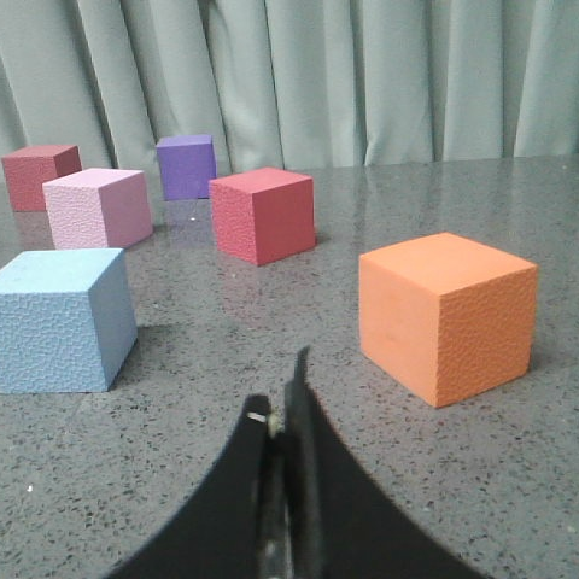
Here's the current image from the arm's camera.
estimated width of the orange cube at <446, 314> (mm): 86
